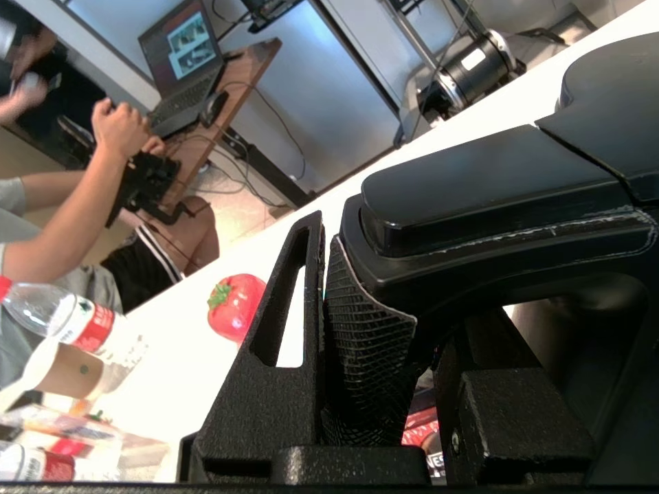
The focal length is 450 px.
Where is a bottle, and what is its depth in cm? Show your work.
Pixel: (62, 316)
Edges: (56, 339), (75, 295)
Size in pixels = sqrt((75 - 56)**2 + (339 - 295)**2) = 48 px
Real size ~ 6.2 cm
Depth = focal length * real size / size in pixels = 450 * 6.2 / 48 = 58.1 cm
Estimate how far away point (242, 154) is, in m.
1.459
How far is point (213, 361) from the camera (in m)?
0.537
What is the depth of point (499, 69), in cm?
114.7
